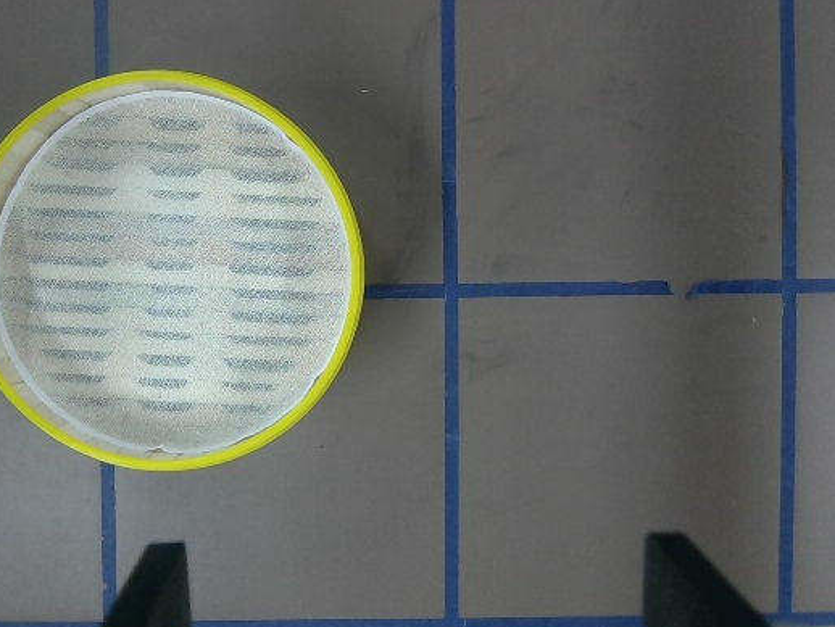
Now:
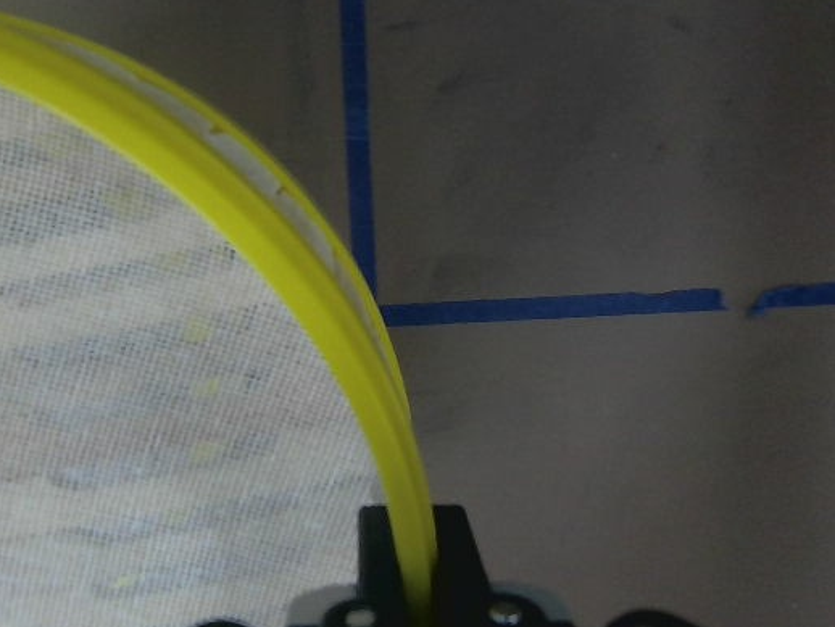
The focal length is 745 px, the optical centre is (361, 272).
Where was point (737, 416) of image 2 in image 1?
[684, 365]
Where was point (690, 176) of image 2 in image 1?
[646, 210]
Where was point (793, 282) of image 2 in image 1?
[713, 278]
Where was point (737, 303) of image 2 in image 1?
[679, 290]
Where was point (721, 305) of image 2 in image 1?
[669, 291]
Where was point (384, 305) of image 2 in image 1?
[463, 283]
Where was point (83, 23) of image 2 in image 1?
[294, 111]
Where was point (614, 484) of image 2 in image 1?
[607, 409]
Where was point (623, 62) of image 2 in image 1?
[604, 143]
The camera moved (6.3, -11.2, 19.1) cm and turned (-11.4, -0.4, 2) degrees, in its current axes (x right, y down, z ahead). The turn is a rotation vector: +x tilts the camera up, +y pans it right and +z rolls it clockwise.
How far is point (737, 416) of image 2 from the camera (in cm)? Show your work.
In image 1: (684, 365)
Lens distortion: small
Corrected for the turn = (684, 365) rotated by (11.4, 0.4, -2) degrees = (690, 205)
Parallax in y = 205 - 416 = -211 px
Pixels from centre = 205 - 272 = -67 px
Depth = (focal length * move down - pixels from centre * move ahead) / parallax = (745 * (-11.2) - (-67) * 19.1) / (-211) = (-8344 - (-1279.7)) / (-211) = -7064.3 / (-211) = 33.5 cm
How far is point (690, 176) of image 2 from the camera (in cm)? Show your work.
In image 1: (646, 210)
Lens distortion: small
Corrected for the turn = (646, 210) rotated by (11.4, 0.4, -2) degrees = (658, 45)
Parallax in y = 45 - 176 = -131 px
Pixels from centre = 45 - 272 = -227 px
Depth = (focal length * move down - pixels from centre * move ahead) / parallax = (745 * (-11.2) - (-227) * 19.1) / (-131) = (-8344 - (-4335.7)) / (-131) = -4008.3 / (-131) = 30.6 cm
